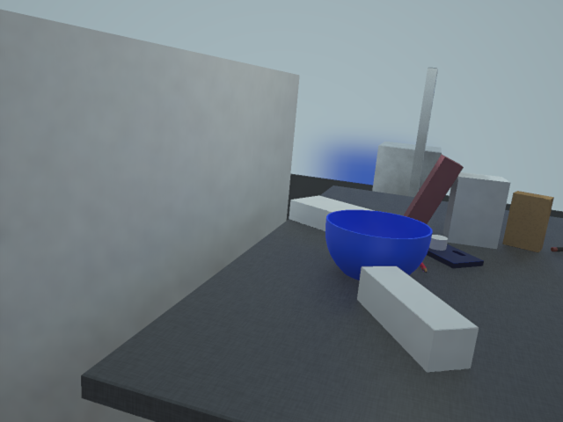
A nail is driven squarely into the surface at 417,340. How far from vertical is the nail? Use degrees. 90
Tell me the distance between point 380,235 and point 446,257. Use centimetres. 14
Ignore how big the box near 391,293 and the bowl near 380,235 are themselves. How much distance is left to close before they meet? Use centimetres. 2
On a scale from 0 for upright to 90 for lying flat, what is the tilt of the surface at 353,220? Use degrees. 4
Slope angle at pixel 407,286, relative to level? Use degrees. 0
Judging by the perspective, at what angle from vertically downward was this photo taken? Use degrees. 76
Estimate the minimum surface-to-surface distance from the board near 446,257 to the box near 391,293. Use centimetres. 22
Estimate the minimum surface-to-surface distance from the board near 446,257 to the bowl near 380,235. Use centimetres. 9
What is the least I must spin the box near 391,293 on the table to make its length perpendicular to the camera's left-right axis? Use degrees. 17
